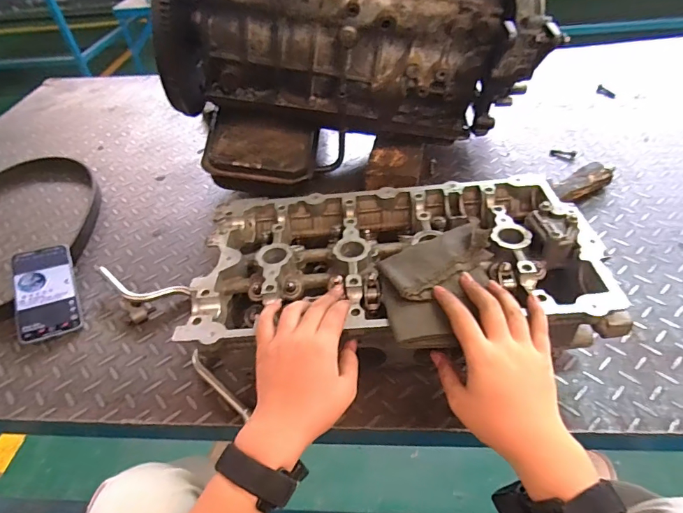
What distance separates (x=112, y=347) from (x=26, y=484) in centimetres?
79.9

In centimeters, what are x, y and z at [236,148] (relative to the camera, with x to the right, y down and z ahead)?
(-18.4, -18.8, 74.5)

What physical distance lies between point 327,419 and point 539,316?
0.22m

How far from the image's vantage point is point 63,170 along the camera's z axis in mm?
881

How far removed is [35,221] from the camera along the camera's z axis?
0.76 meters

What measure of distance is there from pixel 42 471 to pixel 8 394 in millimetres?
751

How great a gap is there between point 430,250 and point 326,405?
0.20 metres

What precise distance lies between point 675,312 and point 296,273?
1.576 ft

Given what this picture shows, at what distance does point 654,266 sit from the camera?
59.8 cm

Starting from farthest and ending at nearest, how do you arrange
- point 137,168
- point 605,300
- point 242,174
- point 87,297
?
point 137,168 > point 242,174 > point 87,297 > point 605,300

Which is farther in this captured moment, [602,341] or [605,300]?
[602,341]

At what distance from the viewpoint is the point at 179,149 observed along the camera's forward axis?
904 millimetres

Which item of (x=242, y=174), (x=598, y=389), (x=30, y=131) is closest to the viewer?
(x=598, y=389)

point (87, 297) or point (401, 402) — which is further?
point (87, 297)

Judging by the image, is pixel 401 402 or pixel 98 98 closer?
pixel 401 402

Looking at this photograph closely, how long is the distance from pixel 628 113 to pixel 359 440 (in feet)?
2.69

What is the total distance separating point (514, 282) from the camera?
456 millimetres

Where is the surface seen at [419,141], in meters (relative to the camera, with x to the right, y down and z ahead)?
(0.143, -0.211, 0.784)

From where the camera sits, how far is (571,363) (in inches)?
20.24

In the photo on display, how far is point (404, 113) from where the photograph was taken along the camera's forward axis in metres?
0.73

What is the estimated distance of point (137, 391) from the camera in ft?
1.73

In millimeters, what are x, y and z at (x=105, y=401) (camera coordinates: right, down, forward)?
(-288, 177, 520)

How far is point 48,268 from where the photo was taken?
2.070 feet
